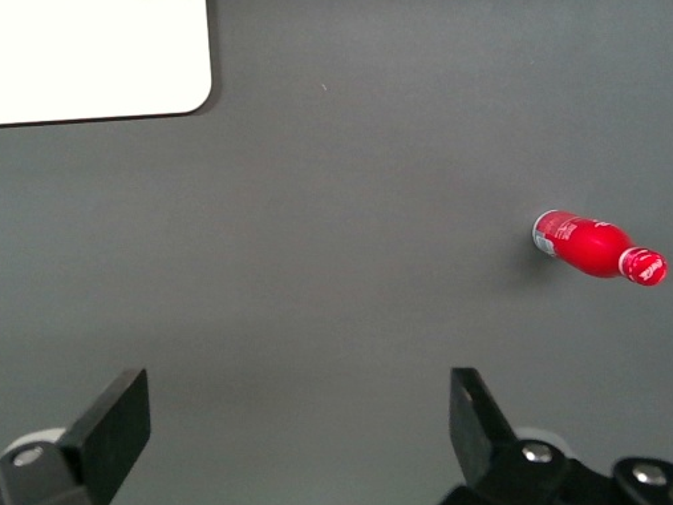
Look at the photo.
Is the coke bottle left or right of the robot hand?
Right

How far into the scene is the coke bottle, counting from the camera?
About 447mm

